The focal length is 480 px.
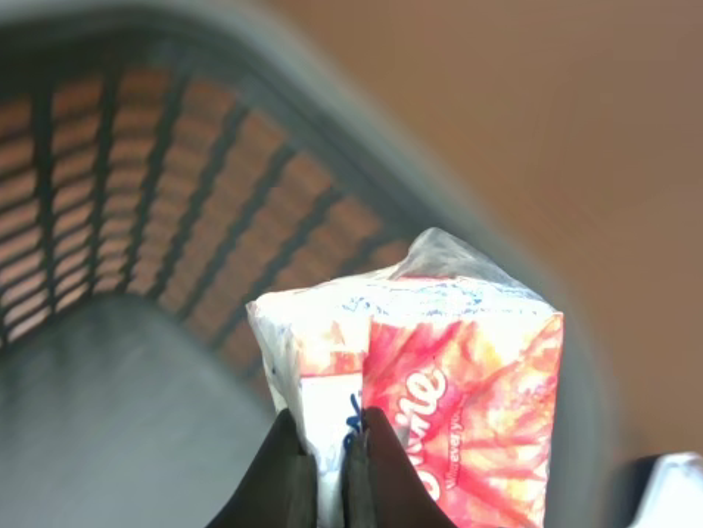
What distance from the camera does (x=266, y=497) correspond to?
61mm

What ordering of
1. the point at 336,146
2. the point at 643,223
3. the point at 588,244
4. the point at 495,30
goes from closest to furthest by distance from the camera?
the point at 336,146 → the point at 495,30 → the point at 643,223 → the point at 588,244

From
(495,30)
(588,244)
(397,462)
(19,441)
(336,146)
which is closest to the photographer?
(397,462)

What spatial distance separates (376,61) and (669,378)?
0.500 meters

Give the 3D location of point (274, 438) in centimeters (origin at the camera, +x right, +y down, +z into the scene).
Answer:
(-1.3, 2.9, 7.8)

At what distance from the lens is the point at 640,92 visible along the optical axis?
427 millimetres

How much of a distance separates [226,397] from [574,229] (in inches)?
15.72

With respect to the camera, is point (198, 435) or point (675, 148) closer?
point (198, 435)

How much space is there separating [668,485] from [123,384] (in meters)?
0.579

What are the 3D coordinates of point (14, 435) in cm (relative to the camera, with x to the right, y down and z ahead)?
(-23.5, 12.0, 32.0)

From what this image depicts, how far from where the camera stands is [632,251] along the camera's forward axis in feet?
1.673

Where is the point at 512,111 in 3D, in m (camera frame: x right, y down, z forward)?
(0.161, -0.153, 0.487)

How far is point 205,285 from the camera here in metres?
0.352

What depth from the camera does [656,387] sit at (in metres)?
0.589

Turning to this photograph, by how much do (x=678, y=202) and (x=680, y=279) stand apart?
0.089 meters

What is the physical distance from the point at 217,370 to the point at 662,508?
0.501 metres

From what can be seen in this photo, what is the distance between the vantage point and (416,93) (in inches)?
20.65

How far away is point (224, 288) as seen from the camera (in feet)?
1.125

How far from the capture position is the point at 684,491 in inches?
21.45

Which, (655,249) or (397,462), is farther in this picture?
(655,249)

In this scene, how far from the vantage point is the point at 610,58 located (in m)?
0.422

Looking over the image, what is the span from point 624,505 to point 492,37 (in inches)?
20.95
